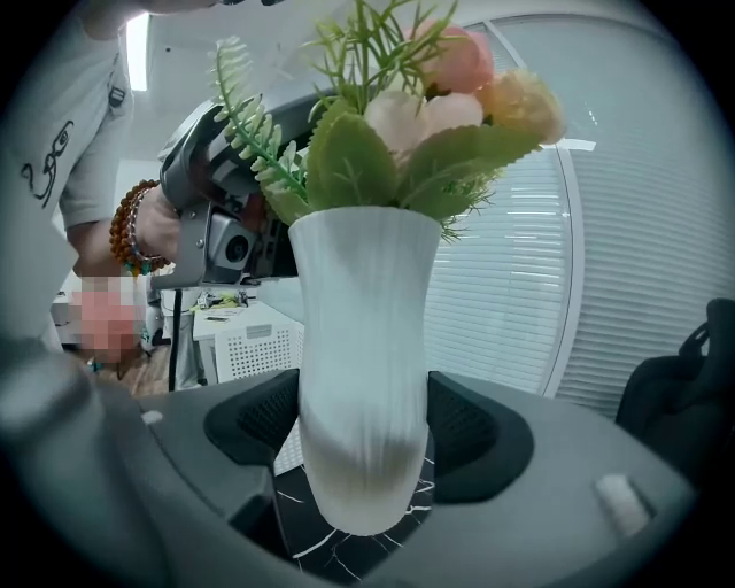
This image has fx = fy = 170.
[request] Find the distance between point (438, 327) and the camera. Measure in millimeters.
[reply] Roughly 553mm from the viewpoint.
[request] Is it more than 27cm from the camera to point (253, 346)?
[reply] Yes.
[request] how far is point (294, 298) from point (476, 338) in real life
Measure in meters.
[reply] About 1.160m.
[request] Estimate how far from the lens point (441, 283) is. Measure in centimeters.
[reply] About 53.9cm.
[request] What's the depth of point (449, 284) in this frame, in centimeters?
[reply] Point (449, 284) sits about 52.1cm away.
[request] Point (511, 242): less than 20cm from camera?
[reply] No.
